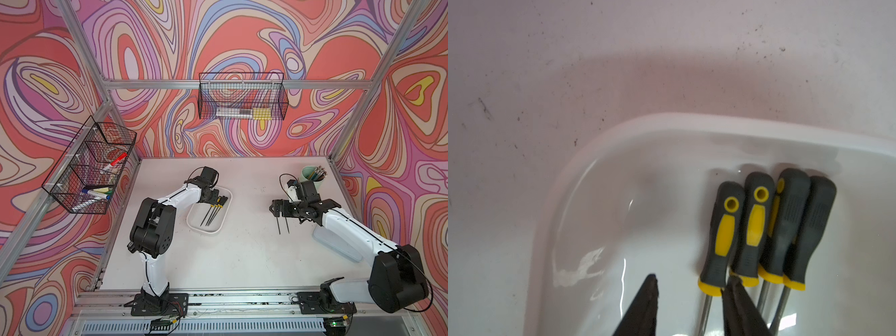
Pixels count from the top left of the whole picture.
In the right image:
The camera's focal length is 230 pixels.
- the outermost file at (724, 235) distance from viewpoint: 12.7 centimeters
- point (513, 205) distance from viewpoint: 15.6 centimeters
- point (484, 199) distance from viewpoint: 15.8 centimeters
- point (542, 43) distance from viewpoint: 15.4 centimeters
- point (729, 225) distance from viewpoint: 12.6 centimeters
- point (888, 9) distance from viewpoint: 13.2 centimeters
